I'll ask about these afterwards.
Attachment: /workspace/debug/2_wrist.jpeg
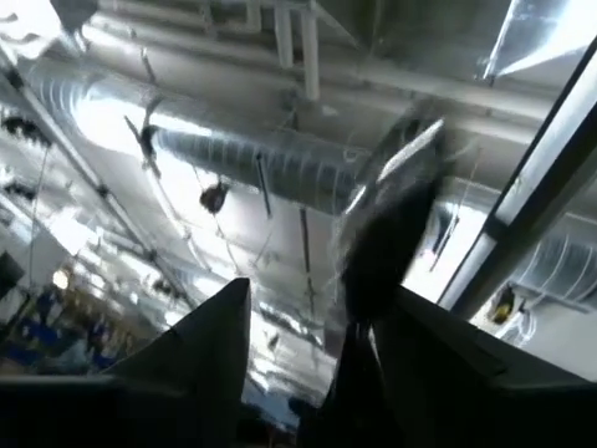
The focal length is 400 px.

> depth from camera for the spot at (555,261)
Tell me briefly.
Looks like 7.0 ft.
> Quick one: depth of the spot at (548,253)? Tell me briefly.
Maybe 7.0 ft.
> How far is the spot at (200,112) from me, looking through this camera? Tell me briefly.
8.2 ft.
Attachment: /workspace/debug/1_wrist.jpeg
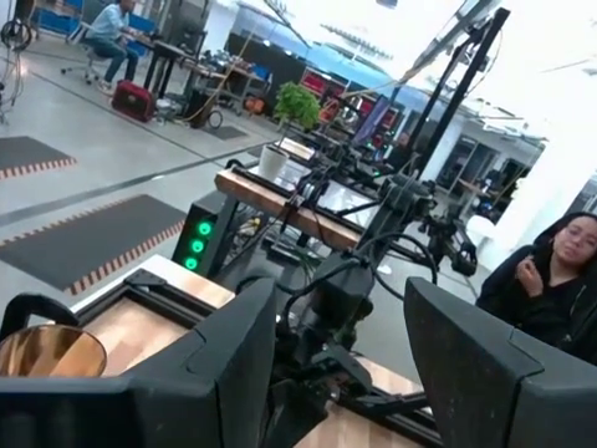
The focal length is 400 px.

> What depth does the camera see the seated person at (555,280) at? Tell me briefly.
Depth: 5.2 ft.
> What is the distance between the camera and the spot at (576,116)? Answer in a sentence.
The spot at (576,116) sits about 14.6 ft away.
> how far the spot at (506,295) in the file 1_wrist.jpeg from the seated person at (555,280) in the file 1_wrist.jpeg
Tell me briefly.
Around 0.6 ft.
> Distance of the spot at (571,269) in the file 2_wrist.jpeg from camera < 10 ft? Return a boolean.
True
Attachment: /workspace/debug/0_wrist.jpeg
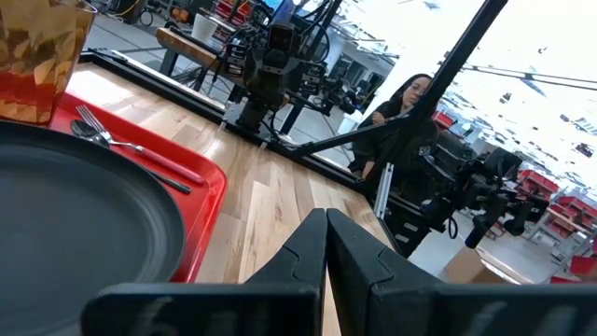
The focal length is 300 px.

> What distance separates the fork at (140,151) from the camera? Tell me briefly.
Approximately 1.5 ft.
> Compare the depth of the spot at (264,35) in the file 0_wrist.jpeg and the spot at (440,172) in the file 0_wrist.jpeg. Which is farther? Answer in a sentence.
The spot at (440,172) in the file 0_wrist.jpeg is deeper.
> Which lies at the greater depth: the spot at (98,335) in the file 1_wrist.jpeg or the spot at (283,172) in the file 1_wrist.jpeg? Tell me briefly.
Farther: the spot at (283,172) in the file 1_wrist.jpeg
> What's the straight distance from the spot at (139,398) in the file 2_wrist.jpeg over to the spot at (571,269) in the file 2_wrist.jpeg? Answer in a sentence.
It comes to 8.3 ft.
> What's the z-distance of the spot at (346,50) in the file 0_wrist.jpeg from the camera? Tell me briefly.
Looks like 15.7 ft.
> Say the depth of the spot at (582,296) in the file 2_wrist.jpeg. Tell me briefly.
Looks like 7.2 ft.
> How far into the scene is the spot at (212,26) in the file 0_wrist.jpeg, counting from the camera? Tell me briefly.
About 6.1 ft.
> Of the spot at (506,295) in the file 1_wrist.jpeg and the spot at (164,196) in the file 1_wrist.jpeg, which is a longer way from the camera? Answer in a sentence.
That would be the spot at (164,196) in the file 1_wrist.jpeg.
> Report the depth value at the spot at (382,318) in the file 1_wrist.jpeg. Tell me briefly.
10.6 ft or so.
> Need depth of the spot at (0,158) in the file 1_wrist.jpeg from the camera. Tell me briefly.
9.5 ft, roughly.
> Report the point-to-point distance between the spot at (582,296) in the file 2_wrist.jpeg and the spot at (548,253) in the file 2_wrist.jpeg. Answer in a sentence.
It's about 1.0 ft.
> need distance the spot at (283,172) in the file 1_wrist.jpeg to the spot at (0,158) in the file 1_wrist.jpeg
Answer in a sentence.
It's about 7.3 ft.
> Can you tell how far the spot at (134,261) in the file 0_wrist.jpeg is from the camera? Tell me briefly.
Approximately 0.9 ft.
